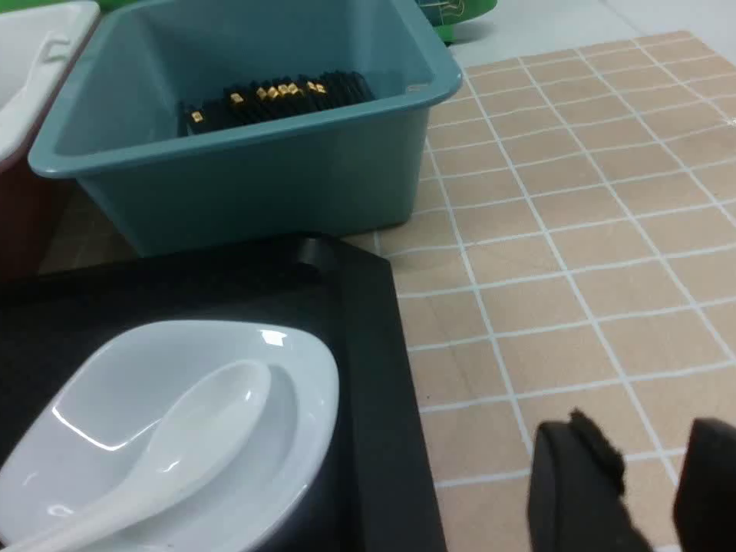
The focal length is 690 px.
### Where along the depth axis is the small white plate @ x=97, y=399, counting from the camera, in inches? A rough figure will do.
12 in

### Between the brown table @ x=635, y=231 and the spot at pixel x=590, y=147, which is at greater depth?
the spot at pixel x=590, y=147

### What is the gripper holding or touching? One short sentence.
The gripper isn't holding or touching anything.

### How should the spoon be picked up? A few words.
Gently, by its handle.

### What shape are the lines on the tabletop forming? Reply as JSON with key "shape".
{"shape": "grid"}

